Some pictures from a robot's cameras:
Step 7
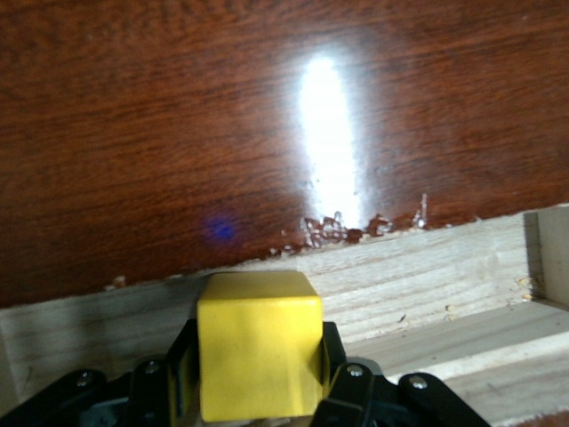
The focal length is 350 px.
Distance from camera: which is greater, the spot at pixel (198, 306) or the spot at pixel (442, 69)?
The spot at pixel (198, 306).
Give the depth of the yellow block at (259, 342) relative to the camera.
~14.0 centimeters.
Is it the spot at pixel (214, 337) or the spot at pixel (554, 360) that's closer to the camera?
The spot at pixel (214, 337).
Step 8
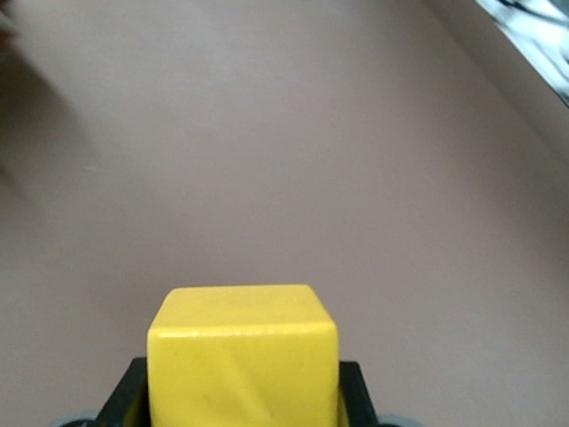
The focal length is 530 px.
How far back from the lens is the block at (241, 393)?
~14.3 centimeters.
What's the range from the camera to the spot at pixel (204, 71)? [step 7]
~9.4 centimeters.
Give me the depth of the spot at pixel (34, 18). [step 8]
~51.1 centimeters.
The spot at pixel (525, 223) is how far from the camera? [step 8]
~54.4 centimeters.
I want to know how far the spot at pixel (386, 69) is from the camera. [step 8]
~53.1 centimeters.
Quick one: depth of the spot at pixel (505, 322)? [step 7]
~19.2 centimeters.
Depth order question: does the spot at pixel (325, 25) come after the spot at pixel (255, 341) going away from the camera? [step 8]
Yes.
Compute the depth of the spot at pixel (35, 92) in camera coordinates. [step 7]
~8.8 centimeters.
